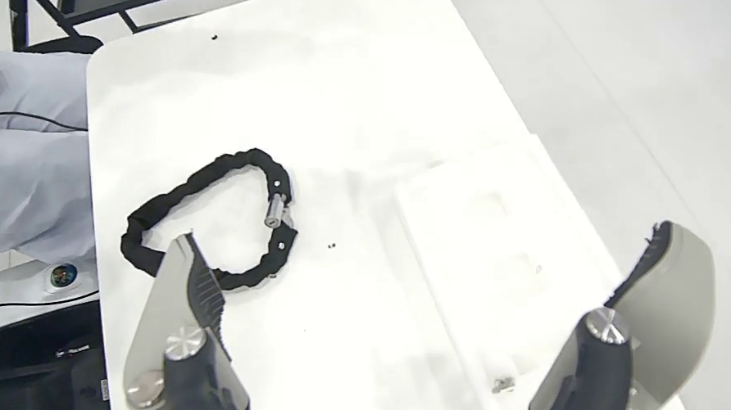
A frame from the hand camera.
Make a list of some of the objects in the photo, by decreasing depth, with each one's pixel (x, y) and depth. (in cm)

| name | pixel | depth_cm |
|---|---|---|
| small metal part | [274, 214] | 46.7 |
| black chain lock | [277, 218] | 46.4 |
| small metal part | [187, 341] | 8.8 |
| small metal part | [607, 325] | 7.9 |

